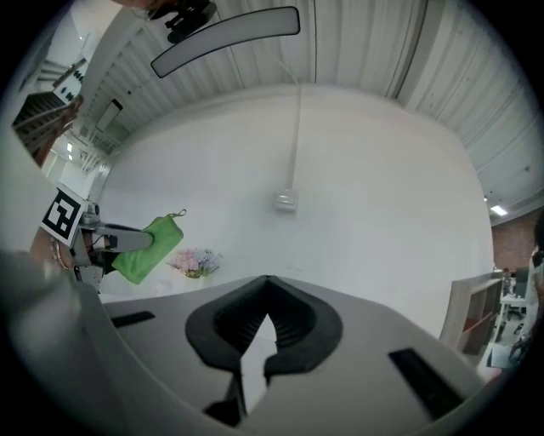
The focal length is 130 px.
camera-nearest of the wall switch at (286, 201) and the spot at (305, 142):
The wall switch at (286, 201).
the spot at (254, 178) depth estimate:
61.6 centimetres.
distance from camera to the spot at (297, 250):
48.9 centimetres.
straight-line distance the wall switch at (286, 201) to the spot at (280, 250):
19.9 centimetres.
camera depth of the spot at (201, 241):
56.9 centimetres.
